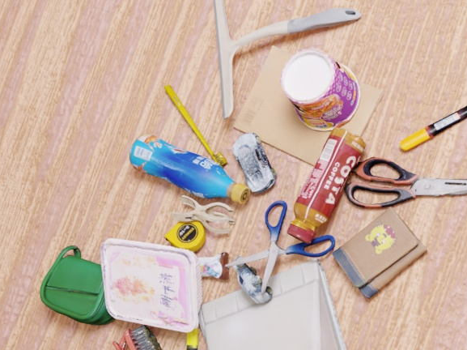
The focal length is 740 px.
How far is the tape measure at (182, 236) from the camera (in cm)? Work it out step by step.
Edge pixels: (164, 236), (205, 236)
True span ≈ 6.7 cm
Span in the image = 205 - 164 = 41 px
Distance = focal length · true span / span in the image = 740 · 6.7 / 41 = 120.9 cm
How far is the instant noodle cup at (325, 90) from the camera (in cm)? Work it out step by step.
Edge pixels: (319, 50), (319, 130)
True span ≈ 12.1 cm
Span in the image = 130 - 50 = 80 px
Distance = focal length · true span / span in the image = 740 · 12.1 / 80 = 111.9 cm
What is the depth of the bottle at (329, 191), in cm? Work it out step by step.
Edge pixels: (352, 133), (296, 239)
True span ≈ 17.8 cm
Span in the image = √((352 - 296)² + (239 - 133)²) = 120 px
Distance = focal length · true span / span in the image = 740 · 17.8 / 120 = 109.8 cm
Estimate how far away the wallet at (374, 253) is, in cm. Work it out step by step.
Edge pixels: (348, 278), (409, 228)
True span ≈ 11.5 cm
Span in the image = √((409 - 348)² + (278 - 228)²) = 79 px
Distance = focal length · true span / span in the image = 740 · 11.5 / 79 = 107.7 cm
